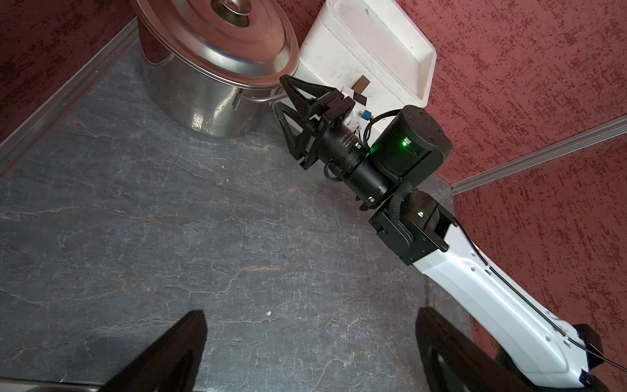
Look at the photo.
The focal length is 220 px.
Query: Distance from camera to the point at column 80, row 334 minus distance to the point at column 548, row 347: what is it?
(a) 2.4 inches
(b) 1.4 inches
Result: a
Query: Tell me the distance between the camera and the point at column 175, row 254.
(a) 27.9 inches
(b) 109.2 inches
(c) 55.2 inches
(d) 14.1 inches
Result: d
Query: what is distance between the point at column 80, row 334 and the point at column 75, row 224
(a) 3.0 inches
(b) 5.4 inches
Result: b
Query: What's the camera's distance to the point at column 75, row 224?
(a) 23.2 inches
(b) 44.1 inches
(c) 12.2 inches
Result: c
